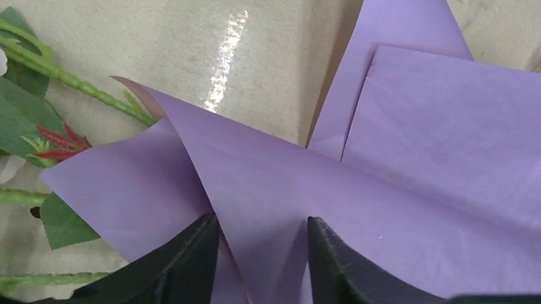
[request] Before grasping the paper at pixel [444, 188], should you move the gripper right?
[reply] Yes
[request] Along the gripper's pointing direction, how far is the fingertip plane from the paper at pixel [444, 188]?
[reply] Roughly 6.0 cm.
